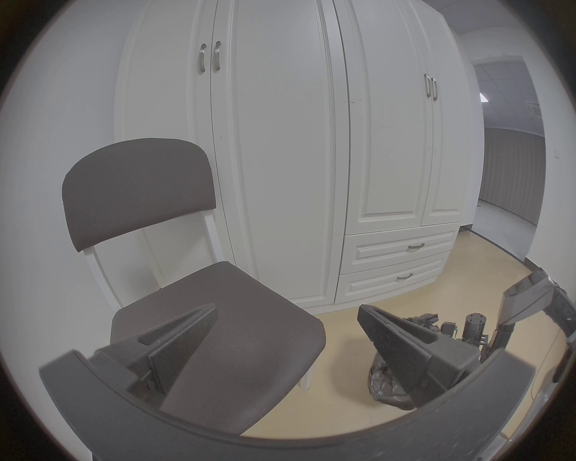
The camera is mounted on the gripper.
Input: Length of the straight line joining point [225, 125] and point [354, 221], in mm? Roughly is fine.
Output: 508 millimeters.
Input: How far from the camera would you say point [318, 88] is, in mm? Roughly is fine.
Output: 345 millimeters.
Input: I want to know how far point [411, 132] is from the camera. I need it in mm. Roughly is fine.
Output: 407 millimeters.
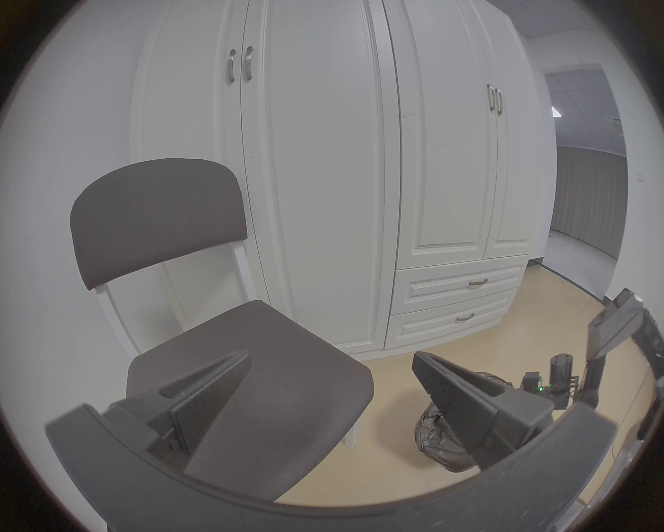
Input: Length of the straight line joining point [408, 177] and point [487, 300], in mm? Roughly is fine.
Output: 699 millimeters.
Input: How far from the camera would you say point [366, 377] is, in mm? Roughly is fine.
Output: 241 millimeters.
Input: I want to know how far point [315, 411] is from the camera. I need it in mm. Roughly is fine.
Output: 193 millimeters.
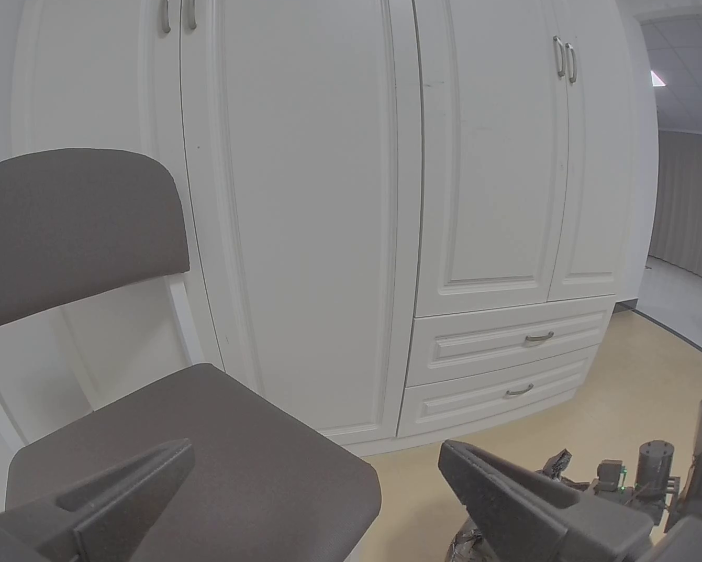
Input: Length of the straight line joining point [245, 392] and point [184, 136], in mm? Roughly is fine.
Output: 414 millimeters.
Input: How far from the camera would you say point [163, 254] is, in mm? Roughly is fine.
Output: 350 millimeters.
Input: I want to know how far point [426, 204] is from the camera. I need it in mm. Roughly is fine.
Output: 492 millimeters.
